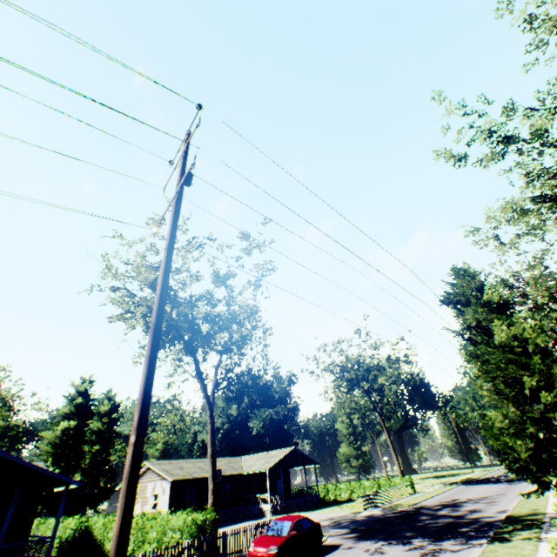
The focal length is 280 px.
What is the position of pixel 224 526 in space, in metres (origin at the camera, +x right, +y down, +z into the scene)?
(-5.40, 25.08, 28.11)

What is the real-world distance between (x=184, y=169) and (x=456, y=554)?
61.3ft

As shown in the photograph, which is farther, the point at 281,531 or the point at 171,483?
the point at 171,483

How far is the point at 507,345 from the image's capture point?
59.7 feet

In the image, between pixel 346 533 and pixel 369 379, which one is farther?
pixel 369 379

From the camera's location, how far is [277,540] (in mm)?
13750

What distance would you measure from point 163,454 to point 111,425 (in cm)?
2477

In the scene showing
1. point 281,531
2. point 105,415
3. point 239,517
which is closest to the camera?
point 281,531

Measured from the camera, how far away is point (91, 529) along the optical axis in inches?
840

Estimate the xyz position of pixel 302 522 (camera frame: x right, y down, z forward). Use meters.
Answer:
(1.33, 13.53, 15.43)

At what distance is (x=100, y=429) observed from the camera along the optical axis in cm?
5869

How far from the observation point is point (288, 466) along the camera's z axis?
36812mm

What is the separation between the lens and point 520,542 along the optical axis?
40.3 feet

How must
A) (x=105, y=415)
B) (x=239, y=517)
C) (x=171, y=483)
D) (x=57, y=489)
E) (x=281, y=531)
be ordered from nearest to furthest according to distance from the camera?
1. (x=281, y=531)
2. (x=57, y=489)
3. (x=171, y=483)
4. (x=239, y=517)
5. (x=105, y=415)

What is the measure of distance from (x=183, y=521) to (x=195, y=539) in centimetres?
137

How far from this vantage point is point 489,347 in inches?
752

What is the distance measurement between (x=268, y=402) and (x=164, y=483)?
3080cm

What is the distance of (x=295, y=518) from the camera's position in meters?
15.4

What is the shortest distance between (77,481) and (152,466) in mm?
16856

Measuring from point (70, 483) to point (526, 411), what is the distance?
95.4 feet

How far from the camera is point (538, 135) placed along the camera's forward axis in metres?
15.6

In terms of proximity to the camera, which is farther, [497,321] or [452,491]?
[452,491]

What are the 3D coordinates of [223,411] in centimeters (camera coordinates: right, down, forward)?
(-1086, 2608, 5472)
